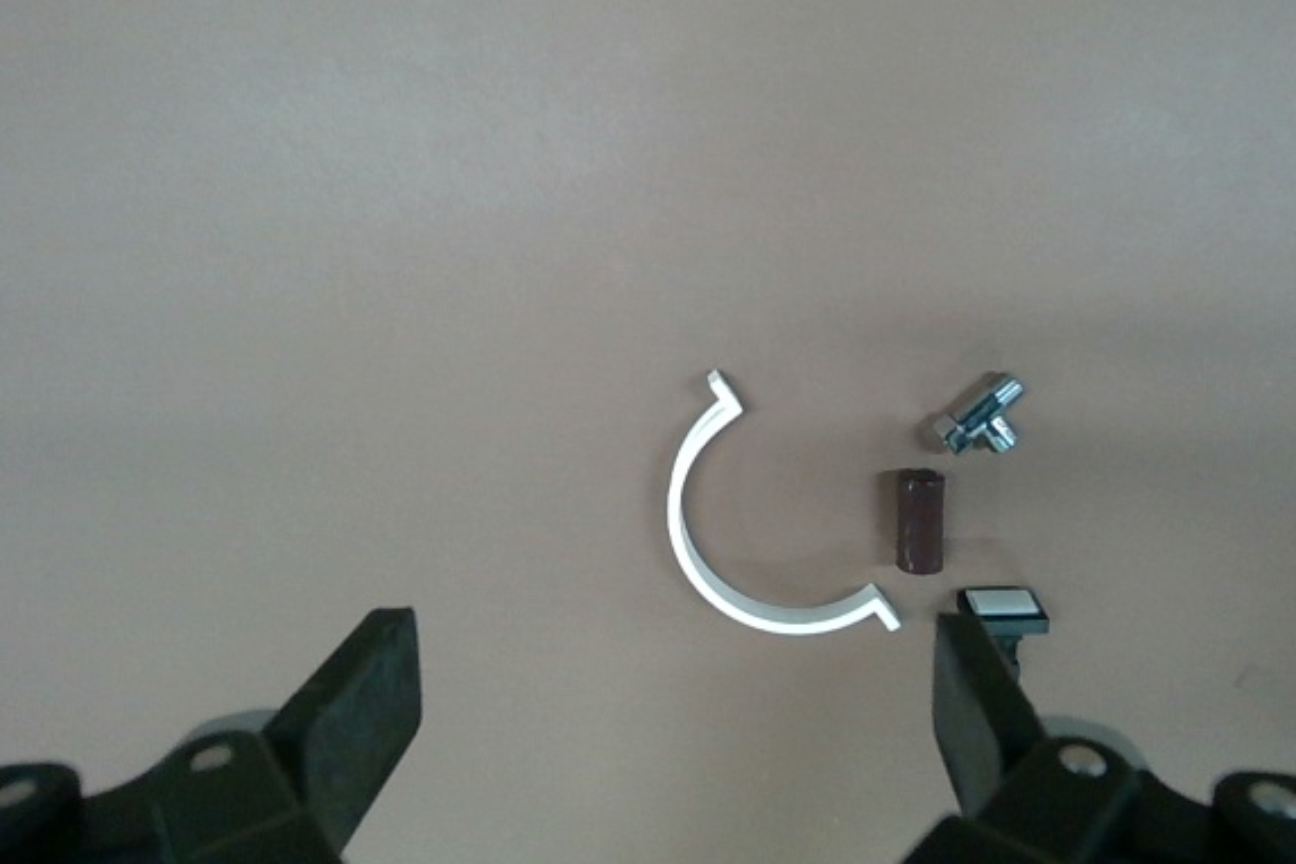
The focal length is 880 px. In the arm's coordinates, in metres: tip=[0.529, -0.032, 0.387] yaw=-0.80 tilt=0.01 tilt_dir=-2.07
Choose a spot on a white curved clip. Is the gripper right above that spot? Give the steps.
White curved clip: pixel (765, 616)
Going straight down, the gripper lands at: (713, 369)
Gap right in the picture ~ 0.031 m
Gap up in the picture ~ -0.161 m
Picture right, in the arm's axes = (cos(yaw), sin(yaw)) = (cos(-0.80), sin(-0.80)) = (0.697, -0.717)
Picture up, in the arm's axes = (-sin(yaw), cos(yaw)) = (0.717, 0.697)
Move = gap right * picture right + gap up * picture up = 0.031 * (0.697, -0.717) + (-0.161) * (0.717, 0.697) = (-0.094, -0.134) m
New position = tip + move = (0.529, -0.032) + (-0.094, -0.134) = (0.435, -0.166) m
Length of the move = sqrt((-0.094)**2 + (-0.134)**2) = 0.164 m
Lined up (within 0.02 m)? 0.164 >= 0.02, so no
